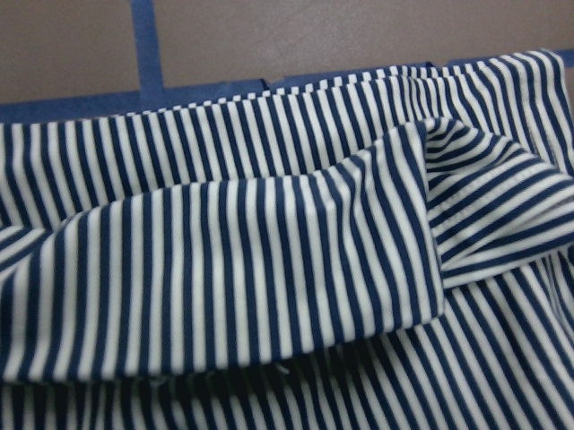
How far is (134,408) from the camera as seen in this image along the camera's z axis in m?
0.146

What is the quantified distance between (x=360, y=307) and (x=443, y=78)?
11.8 centimetres

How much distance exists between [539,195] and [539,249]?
20 millimetres

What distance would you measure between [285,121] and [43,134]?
0.095 m

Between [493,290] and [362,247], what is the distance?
6.2cm

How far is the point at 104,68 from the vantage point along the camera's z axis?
0.576 feet

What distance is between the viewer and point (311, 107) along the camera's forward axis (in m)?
0.174

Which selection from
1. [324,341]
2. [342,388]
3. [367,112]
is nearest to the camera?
[324,341]

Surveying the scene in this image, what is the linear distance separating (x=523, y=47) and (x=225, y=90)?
0.148 meters

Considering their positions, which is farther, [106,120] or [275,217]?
[106,120]

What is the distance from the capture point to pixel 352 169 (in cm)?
15.3

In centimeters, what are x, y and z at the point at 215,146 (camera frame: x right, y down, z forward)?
(-2.9, -2.7, 16.7)

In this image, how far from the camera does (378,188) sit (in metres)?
0.149

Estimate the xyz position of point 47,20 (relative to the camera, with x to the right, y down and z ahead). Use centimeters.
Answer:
(-10.3, -8.3, 17.7)

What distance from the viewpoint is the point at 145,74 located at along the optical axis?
17.7 centimetres

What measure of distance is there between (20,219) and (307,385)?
12.5 centimetres

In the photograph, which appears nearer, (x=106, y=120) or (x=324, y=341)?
(x=324, y=341)

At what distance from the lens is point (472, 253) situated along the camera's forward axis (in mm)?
163

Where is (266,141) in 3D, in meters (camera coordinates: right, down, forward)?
(-0.009, -0.029, 0.169)

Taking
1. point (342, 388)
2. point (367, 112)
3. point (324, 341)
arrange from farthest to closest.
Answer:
point (367, 112) > point (342, 388) > point (324, 341)

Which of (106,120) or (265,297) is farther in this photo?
(106,120)

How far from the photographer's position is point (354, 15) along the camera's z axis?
19.5 centimetres

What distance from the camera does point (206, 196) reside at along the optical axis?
0.472ft
